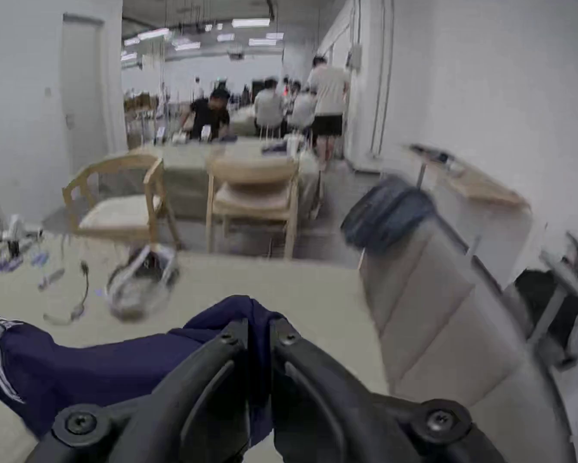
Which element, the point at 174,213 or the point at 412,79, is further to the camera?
the point at 412,79

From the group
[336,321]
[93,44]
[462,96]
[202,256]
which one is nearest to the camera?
[336,321]

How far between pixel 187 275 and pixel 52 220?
2495mm

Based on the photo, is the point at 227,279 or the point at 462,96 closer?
the point at 227,279

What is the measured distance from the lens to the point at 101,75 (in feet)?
7.835

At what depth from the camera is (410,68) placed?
7.558 ft

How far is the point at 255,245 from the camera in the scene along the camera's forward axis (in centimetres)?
201.9

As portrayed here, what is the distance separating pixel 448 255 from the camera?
37.6cm

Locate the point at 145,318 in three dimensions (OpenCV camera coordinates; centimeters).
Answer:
(-42.2, 27.2, 63.0)

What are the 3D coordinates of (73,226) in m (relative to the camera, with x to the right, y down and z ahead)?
(-1.188, -0.004, 1.010)

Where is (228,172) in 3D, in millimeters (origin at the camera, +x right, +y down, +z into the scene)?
(-305, -302, 1208)

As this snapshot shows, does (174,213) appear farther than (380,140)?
No

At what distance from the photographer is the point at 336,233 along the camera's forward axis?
7.021 feet

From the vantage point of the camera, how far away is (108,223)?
1075mm

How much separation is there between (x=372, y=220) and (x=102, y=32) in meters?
4.302

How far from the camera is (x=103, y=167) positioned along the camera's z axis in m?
1.225

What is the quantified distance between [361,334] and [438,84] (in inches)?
97.46

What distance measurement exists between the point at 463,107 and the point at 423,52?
95.8 cm

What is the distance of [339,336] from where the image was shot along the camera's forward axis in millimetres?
668

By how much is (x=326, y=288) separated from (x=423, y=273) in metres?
0.456

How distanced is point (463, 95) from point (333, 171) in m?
2.134

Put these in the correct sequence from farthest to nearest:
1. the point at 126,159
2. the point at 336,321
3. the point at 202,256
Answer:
the point at 126,159
the point at 202,256
the point at 336,321

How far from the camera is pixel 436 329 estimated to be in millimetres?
345
